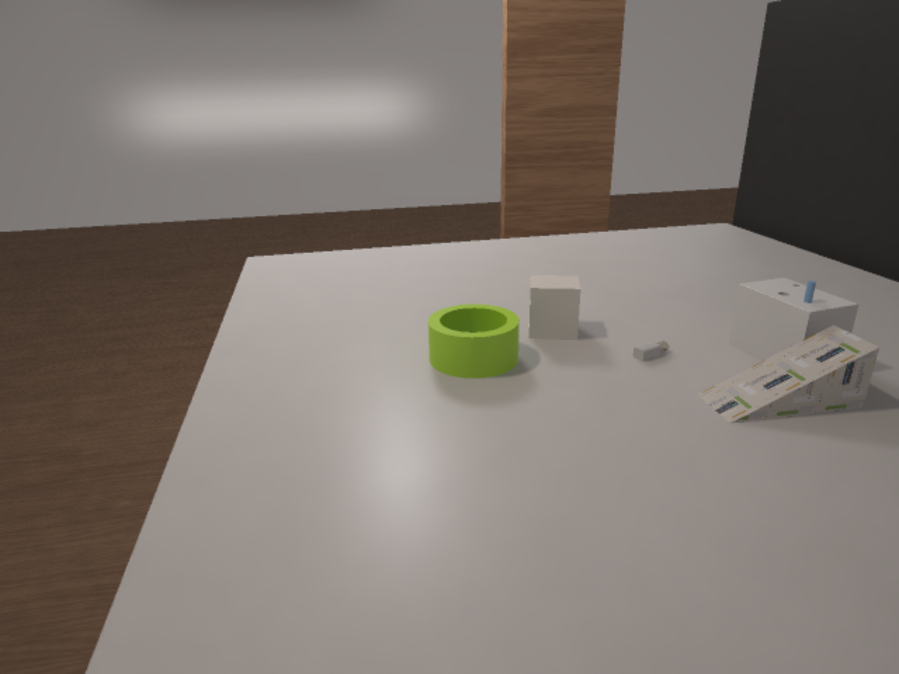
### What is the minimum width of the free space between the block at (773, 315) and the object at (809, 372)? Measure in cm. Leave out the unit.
1

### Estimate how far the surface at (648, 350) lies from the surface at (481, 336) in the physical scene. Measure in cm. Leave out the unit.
20

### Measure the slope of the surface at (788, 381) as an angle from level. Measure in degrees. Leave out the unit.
24

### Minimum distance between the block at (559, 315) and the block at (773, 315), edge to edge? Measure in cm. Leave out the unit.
18

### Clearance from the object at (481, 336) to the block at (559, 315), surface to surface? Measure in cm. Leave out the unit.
4

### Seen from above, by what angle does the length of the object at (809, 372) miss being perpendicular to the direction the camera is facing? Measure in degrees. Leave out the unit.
10

